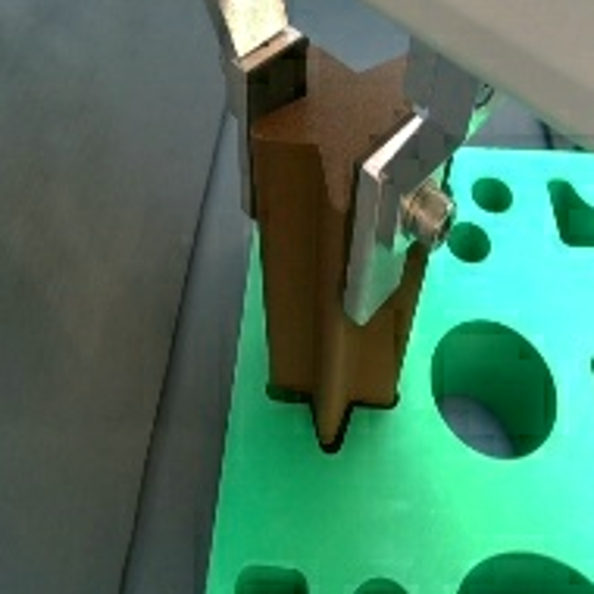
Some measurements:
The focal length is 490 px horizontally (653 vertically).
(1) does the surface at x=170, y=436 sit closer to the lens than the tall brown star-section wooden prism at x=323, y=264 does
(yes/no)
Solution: No
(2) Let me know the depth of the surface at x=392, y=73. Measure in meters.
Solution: 0.148 meters.
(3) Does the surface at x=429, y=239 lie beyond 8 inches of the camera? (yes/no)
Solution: No
